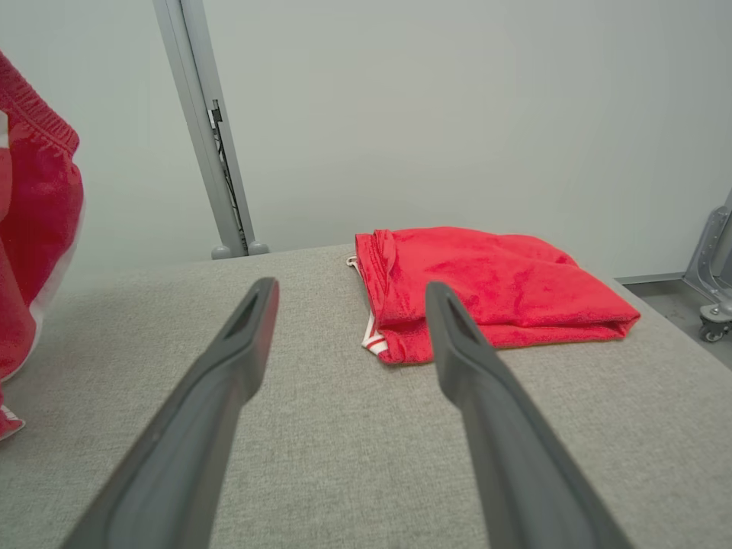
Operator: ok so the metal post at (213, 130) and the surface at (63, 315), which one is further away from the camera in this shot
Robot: The metal post at (213, 130), I'd say.
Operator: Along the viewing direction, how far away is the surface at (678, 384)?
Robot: Its depth is about 9.7 inches.
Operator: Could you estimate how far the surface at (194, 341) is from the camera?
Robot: Depth: 11.5 inches.
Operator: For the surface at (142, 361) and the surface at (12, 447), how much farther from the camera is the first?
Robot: By about 2.4 inches.
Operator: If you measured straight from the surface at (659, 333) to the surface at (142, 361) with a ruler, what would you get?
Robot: Best guess: 15.7 inches.
